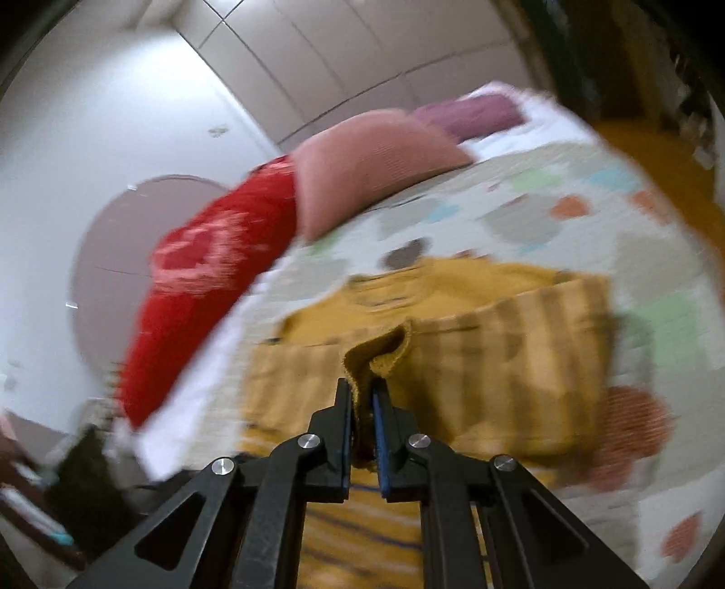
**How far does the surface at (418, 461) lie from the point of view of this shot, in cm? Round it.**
About 7 cm.

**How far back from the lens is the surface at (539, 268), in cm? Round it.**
About 24 cm.

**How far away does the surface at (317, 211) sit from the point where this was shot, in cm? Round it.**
About 58 cm.

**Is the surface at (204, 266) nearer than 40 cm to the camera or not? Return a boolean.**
False

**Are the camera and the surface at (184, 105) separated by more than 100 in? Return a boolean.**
False

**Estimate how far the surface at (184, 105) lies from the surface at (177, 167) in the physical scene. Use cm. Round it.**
About 64 cm.

